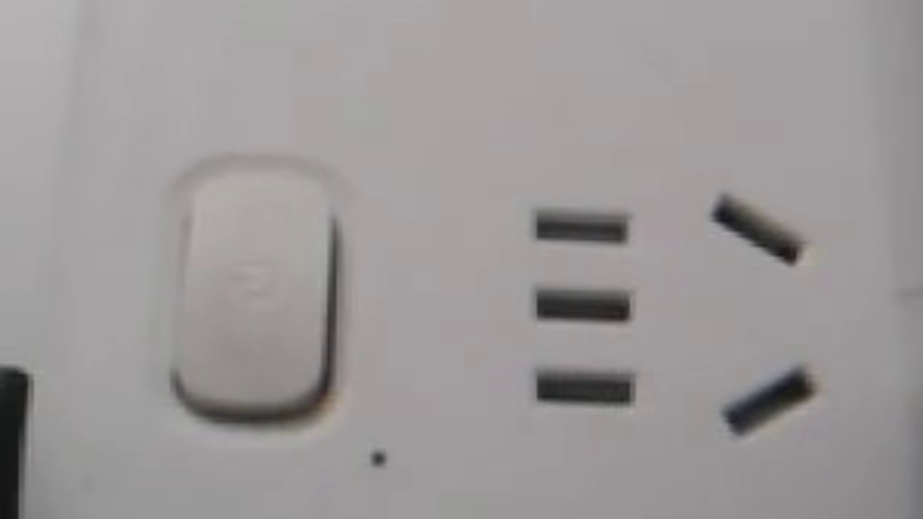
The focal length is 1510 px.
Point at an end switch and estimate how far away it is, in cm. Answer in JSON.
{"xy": [260, 285], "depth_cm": 11.0}
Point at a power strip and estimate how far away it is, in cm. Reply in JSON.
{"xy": [489, 69], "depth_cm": 11.9}
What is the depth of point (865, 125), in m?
0.122
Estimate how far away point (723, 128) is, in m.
0.120
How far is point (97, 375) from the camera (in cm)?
10.7
